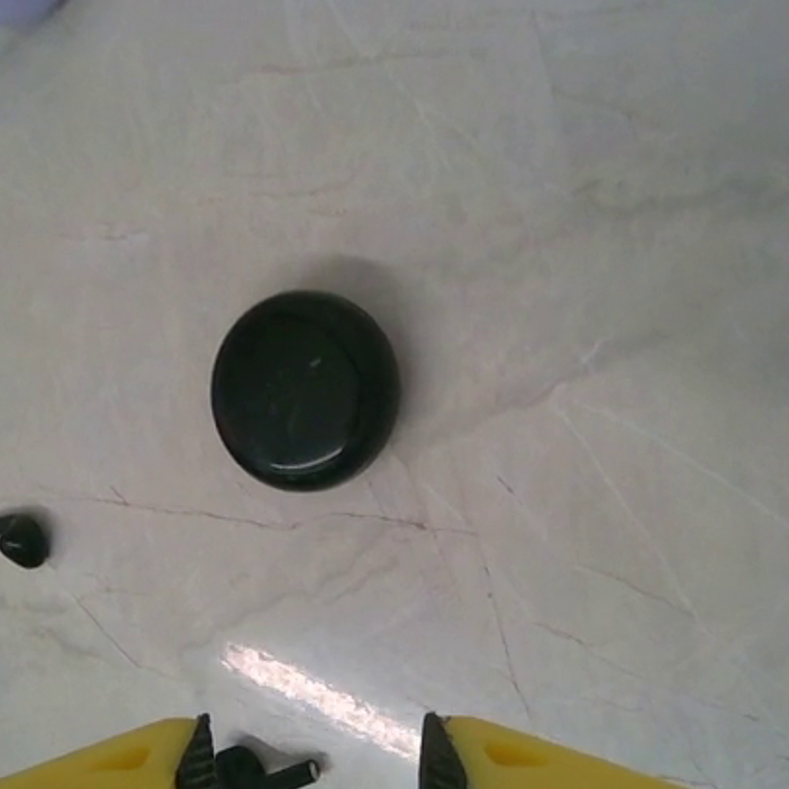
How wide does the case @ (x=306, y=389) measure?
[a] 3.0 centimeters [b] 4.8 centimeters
b
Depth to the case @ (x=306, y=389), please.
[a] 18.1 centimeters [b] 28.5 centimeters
a
